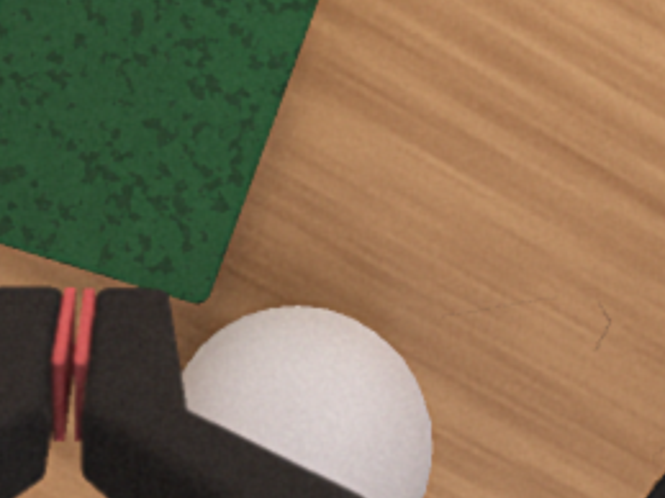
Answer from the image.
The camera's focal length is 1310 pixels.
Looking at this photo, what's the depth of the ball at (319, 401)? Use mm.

roughly 273 millimetres

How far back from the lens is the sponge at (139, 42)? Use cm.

roughly 26.5 centimetres

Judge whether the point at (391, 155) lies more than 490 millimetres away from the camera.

no

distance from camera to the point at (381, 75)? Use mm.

roughly 301 millimetres

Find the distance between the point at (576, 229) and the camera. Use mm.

roughly 321 millimetres

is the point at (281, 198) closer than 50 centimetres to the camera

yes

